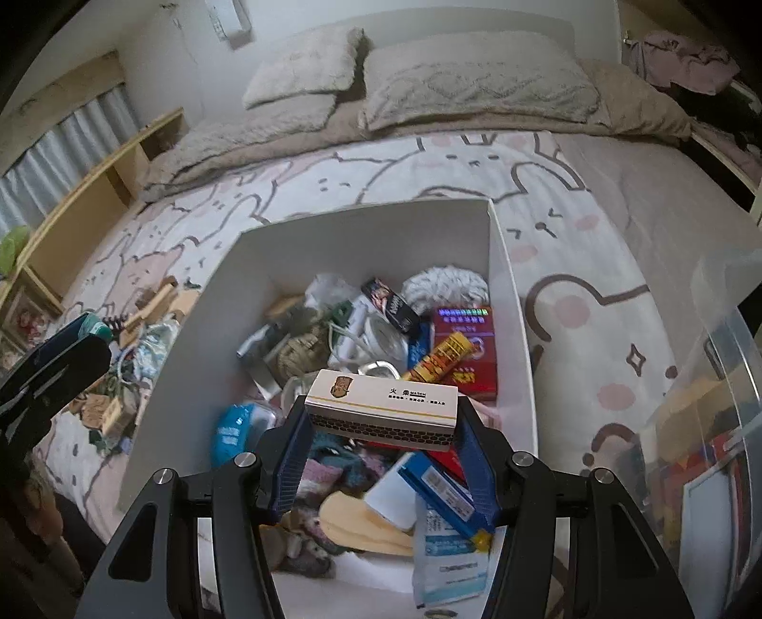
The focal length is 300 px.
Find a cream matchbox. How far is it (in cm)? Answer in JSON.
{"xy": [381, 406], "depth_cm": 10.0}
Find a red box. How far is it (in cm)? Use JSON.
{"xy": [481, 368], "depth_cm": 23.3}
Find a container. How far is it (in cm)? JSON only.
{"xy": [361, 223], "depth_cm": 26.5}
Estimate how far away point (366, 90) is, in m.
0.689
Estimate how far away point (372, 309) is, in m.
0.290
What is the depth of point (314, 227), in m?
0.275
